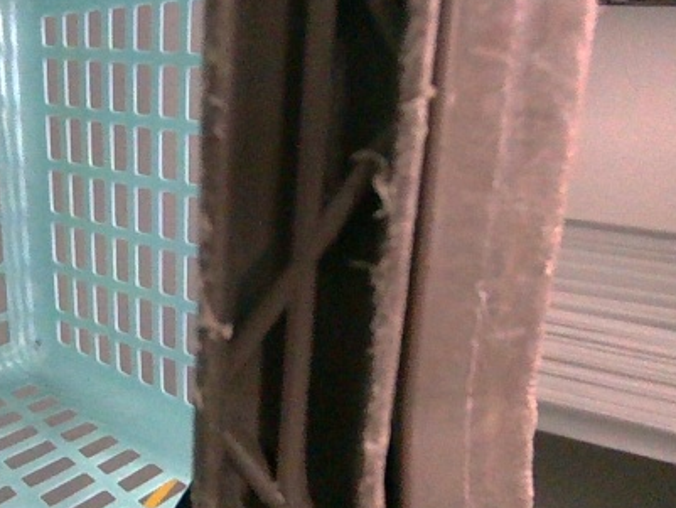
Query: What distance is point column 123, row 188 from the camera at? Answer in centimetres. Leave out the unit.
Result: 30.7
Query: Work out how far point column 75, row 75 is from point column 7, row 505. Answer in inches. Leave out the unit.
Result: 7.7
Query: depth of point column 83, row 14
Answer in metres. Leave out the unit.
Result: 0.292
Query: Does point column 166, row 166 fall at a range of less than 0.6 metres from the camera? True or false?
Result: true
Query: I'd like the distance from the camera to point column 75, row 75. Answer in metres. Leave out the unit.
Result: 0.307
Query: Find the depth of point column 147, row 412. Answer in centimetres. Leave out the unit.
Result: 32.5
